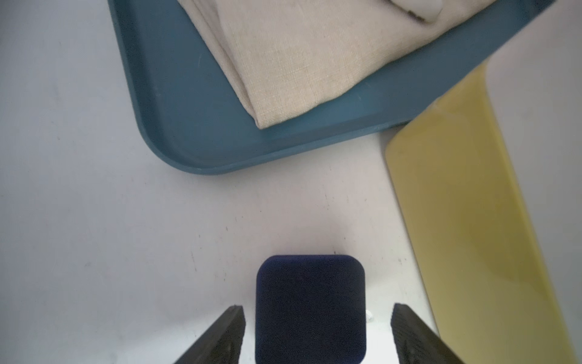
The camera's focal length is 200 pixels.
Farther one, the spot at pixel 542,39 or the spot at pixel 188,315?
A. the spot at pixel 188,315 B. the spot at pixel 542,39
A
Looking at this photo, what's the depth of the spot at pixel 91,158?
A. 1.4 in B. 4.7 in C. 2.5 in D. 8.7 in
B
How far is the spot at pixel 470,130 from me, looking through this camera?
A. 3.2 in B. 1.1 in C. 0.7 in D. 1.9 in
A
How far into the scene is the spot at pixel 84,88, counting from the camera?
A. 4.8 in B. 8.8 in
A
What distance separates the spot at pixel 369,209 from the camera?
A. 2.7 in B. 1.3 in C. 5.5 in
C
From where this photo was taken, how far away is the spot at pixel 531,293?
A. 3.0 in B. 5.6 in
A
